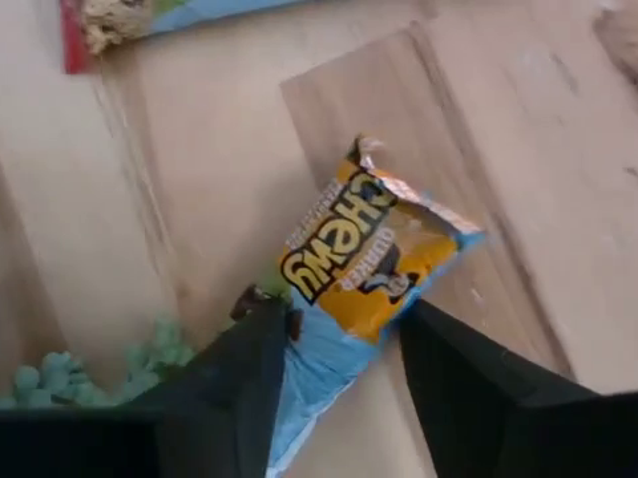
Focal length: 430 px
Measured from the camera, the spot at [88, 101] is 10.8 centimetres away.
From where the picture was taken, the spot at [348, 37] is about 10.2 centimetres away.
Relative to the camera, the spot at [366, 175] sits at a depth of 8.4 centimetres.
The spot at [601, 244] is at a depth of 10.3 centimetres.
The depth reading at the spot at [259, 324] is 8.6 centimetres.
